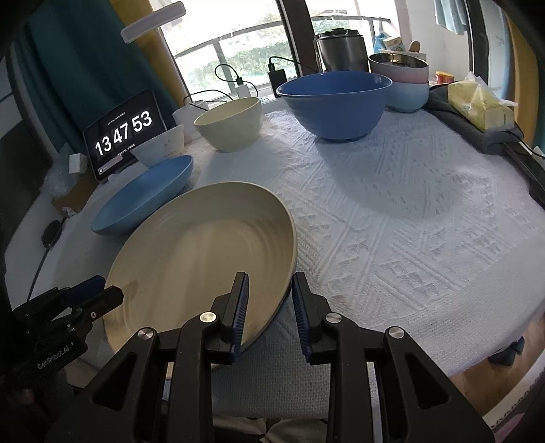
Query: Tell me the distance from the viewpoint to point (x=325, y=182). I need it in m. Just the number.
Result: 0.224
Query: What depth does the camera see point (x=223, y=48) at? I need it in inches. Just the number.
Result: 54.3
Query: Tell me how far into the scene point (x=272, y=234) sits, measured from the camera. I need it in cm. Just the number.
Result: 17.2
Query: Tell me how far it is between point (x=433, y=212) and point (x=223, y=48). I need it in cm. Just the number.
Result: 207.3
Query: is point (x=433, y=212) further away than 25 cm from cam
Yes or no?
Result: No.
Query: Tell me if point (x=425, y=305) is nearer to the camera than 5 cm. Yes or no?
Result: No.
